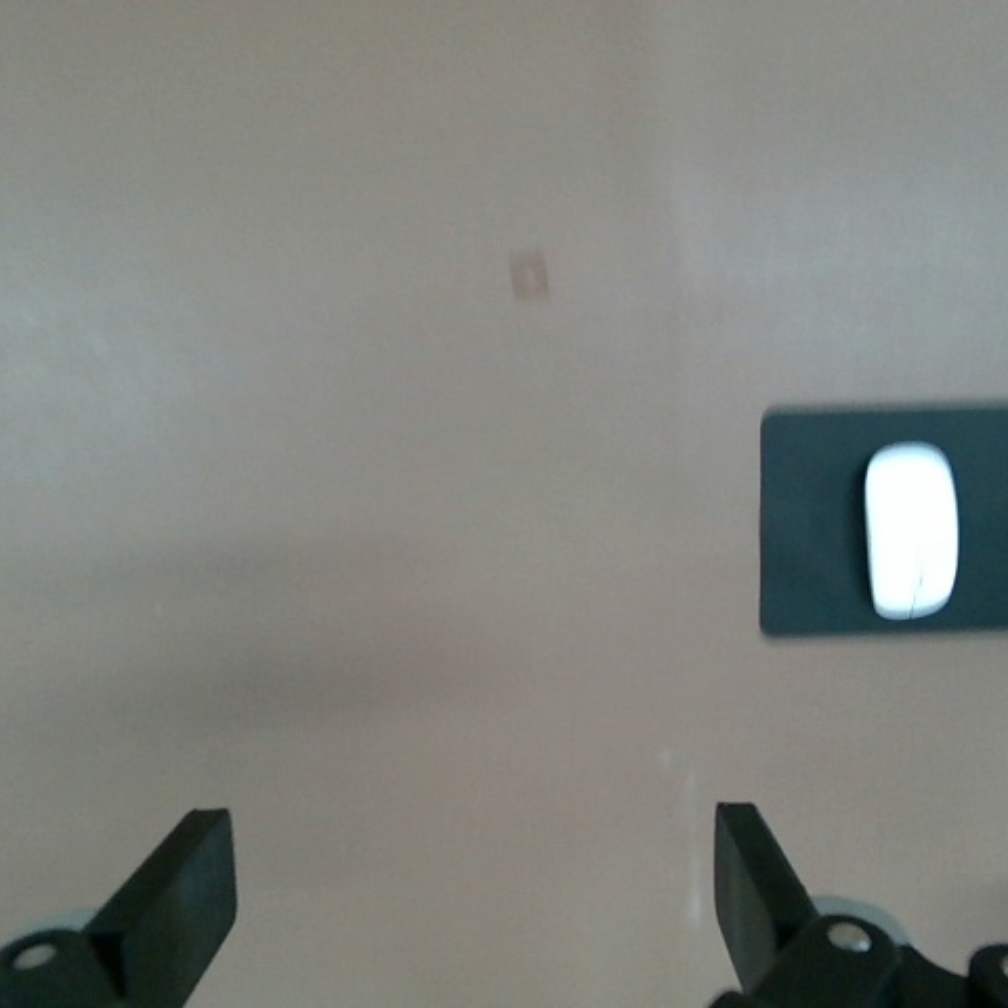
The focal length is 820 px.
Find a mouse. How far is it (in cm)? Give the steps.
Location: (908, 481)
Opposite edges: (907, 441), (917, 617)
Span in the image = √((917 - 907)² + (617 - 441)²) = 176 px
Actual span ≈ 11.9 cm
Distance = focal length · actual span / span in the image = 820 · 11.9 / 176 = 55.4 cm
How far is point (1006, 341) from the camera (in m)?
0.541
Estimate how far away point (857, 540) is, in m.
0.560
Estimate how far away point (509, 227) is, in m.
0.533
